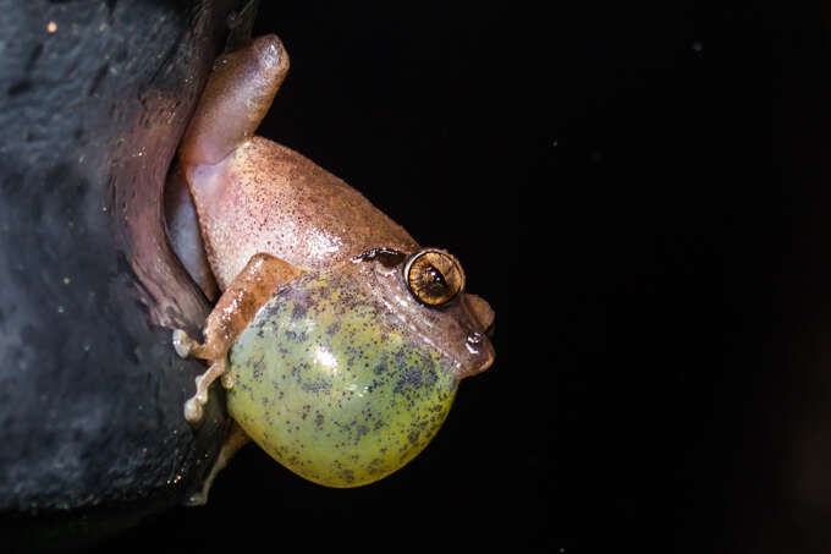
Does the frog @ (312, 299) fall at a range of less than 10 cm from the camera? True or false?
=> True.
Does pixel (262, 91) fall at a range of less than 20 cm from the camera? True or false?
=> True.
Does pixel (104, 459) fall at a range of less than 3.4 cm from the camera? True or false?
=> False.
